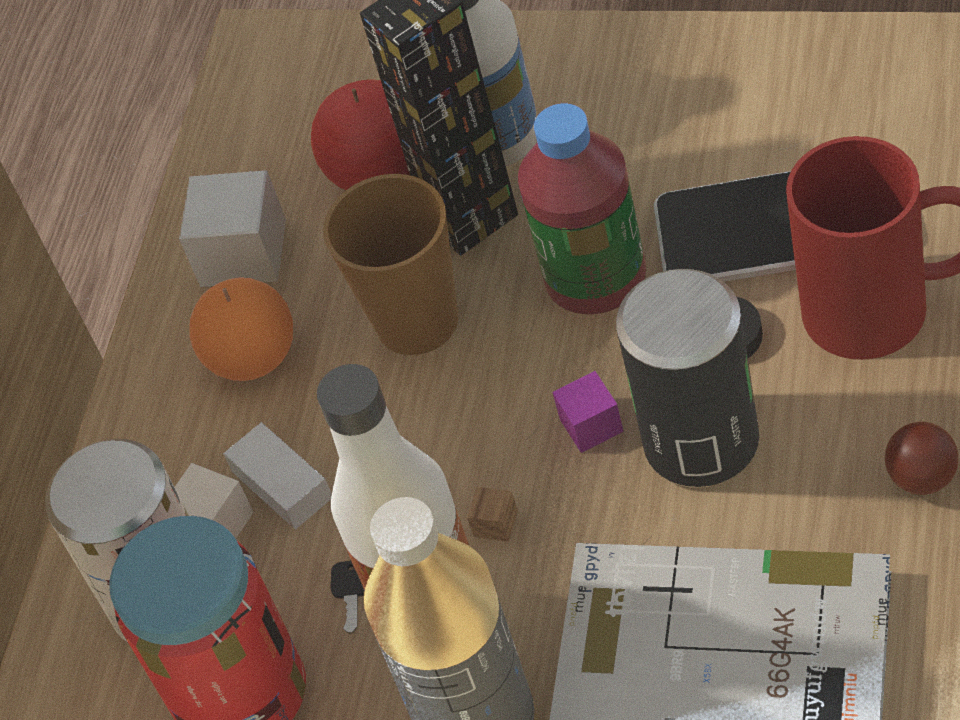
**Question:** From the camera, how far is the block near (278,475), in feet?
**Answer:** 4.5

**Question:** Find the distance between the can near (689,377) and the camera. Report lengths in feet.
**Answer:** 4.1

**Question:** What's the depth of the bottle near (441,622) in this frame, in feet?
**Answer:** 3.7

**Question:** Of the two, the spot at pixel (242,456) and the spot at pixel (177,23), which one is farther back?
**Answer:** spot at pixel (177,23)

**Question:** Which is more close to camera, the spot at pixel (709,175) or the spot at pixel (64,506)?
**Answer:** spot at pixel (64,506)

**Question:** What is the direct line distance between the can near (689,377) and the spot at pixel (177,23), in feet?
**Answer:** 4.9

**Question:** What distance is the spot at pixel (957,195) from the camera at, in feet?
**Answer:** 4.3

